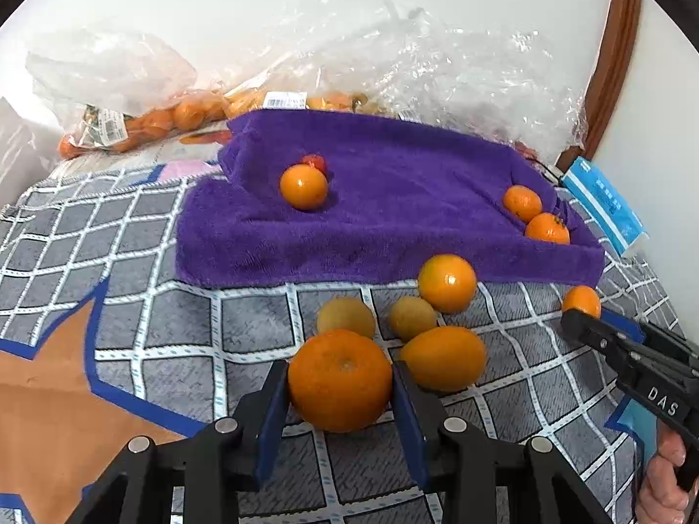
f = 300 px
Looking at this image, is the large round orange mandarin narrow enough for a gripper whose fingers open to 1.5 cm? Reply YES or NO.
NO
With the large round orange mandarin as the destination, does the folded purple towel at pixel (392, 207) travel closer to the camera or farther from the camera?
closer
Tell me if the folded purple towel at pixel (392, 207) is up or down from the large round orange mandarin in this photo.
up
